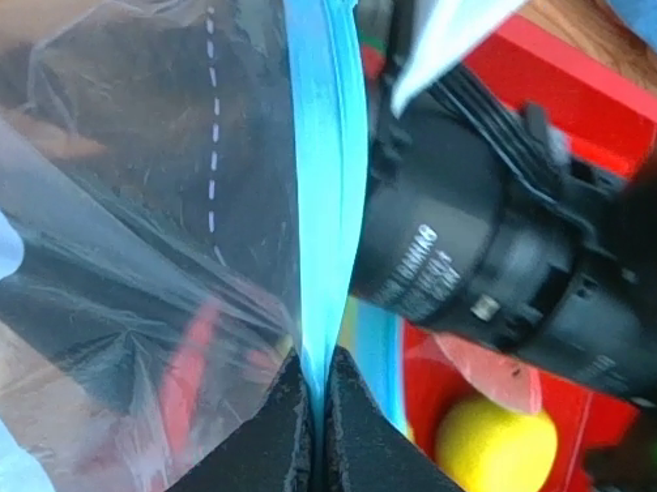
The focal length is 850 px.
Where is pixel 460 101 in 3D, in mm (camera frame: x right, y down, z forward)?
(30, -33, 196)

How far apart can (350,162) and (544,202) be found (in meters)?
0.07

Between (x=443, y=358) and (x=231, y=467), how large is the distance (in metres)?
0.41

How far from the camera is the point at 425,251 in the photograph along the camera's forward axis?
0.19 metres

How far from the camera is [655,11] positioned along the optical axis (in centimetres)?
50.1

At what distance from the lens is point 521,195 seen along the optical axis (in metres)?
0.20

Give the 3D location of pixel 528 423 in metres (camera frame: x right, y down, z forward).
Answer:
(0.113, 0.101, 0.482)

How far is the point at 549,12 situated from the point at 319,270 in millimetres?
439

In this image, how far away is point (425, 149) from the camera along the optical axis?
0.627 ft

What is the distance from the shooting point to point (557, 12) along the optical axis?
0.53m

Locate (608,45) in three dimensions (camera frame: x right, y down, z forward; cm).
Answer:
(18.4, -13.2, 55.8)

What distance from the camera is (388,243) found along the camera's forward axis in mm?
192

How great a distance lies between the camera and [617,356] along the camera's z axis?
0.20m

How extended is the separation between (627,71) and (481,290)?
16.80 inches

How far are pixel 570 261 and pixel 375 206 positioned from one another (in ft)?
0.16

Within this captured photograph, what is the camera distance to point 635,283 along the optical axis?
0.19 meters

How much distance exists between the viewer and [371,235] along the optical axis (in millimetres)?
191
